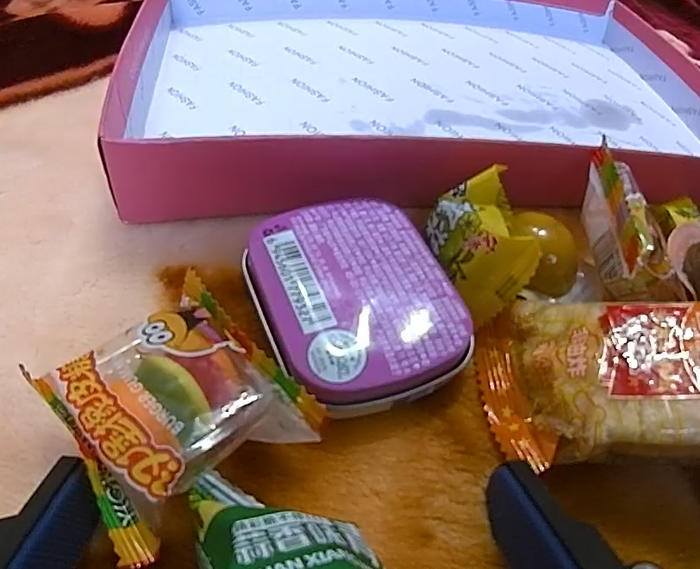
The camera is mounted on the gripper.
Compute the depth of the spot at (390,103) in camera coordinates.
The camera is 20.9 centimetres from the spot at (390,103).
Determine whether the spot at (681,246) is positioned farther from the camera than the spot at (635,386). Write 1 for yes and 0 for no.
1
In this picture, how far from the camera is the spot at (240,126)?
19.0 centimetres from the camera.
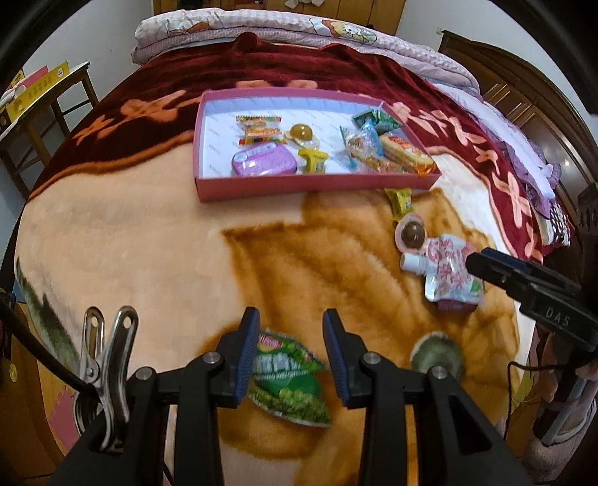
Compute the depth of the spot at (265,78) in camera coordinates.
The camera is 34.0 centimetres from the spot at (265,78).
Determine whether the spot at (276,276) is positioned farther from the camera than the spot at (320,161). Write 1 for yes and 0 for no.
0
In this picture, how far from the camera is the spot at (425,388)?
6.1 centimetres from the camera.
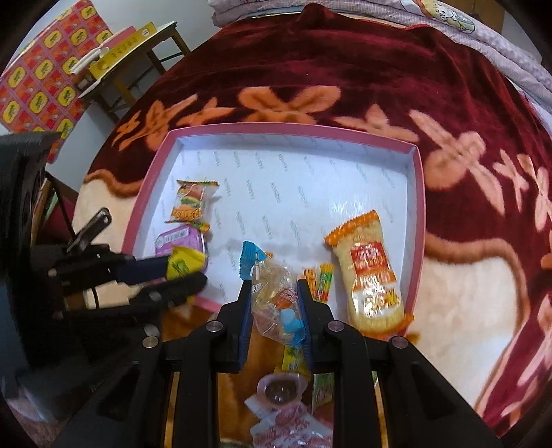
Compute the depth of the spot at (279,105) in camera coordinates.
The camera is 24.3 centimetres from the spot at (279,105).
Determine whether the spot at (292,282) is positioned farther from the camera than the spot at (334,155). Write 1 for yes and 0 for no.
0
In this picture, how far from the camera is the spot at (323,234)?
18.1 centimetres from the camera.
